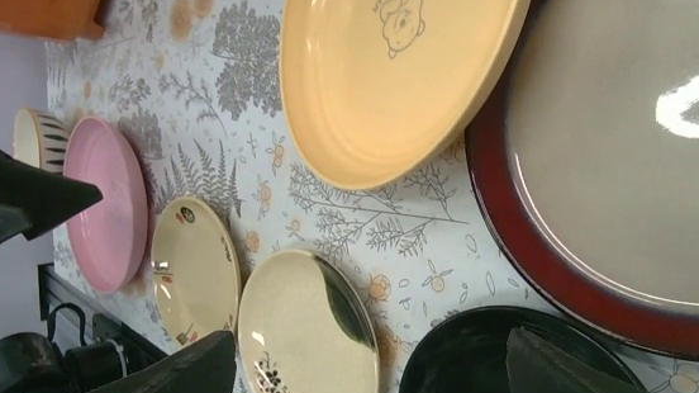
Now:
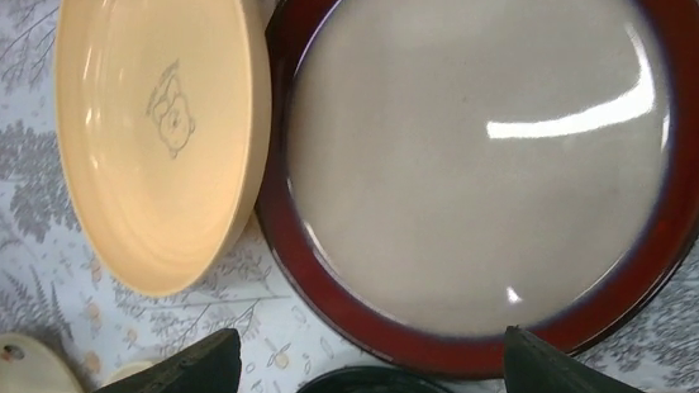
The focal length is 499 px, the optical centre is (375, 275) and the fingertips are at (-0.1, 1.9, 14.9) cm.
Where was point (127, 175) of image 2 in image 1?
[337, 66]
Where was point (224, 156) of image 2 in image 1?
[450, 66]
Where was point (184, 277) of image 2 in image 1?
[370, 177]
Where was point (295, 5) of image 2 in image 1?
out of view
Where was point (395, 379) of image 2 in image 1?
[551, 331]
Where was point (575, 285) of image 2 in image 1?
out of view
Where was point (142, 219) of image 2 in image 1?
[340, 115]
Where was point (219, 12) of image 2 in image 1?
out of view
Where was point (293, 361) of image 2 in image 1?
[449, 288]
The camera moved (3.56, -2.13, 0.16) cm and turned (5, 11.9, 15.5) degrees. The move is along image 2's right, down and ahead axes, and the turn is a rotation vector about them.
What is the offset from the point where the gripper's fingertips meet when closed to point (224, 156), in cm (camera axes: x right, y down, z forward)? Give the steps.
Match in image 1: (450, 66)
Lens distortion: small
Corrected for the turn = (450, 66) rotated by (-5, -11.9, -15.5) degrees = (295, 117)
Parallax in x = 295 - 224 = 71 px
Pixels from centre = 295 - 375 = -80 px
Depth = (focal length * move right - pixels from centre * move ahead) / parallax = (499 * 3.56 - (-80) * 0.16) / 71 = (1776.44 - (-12.8)) / 71 = 1789.24 / 71 = 25.2 cm
Right of the camera = (x - centre x) * depth / focal length = (224 - 375) * 25.2 / 499 = -7.6 cm
Down from the camera = (y - centre y) * depth / focal length = (156 - 275) * 25.2 / 499 = -6.0 cm
Offset = (right, down, depth) - fingertips = (-7.6, -6.0, 25.2) - (-0.1, 1.9, 14.9) = (-7.5, -7.9, 10.3) cm
Between the fingers? no
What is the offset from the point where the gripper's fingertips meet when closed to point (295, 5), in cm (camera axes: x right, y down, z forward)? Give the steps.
Match in image 1: out of view, so can't triangulate
Depth: about 22.3 cm
Right of the camera = (x - centre x) * depth / focal length = (295 - 375) * 22.3 / 499 = -3.6 cm
Down from the camera = (y - centre y) * depth / focal length = (5 - 275) * 22.3 / 499 = -12.1 cm
Offset = (right, down, depth) - fingertips = (-3.6, -12.1, 22.3) - (-0.1, 1.9, 14.9) = (-3.5, -14.0, 7.4) cm
Between the fingers? no
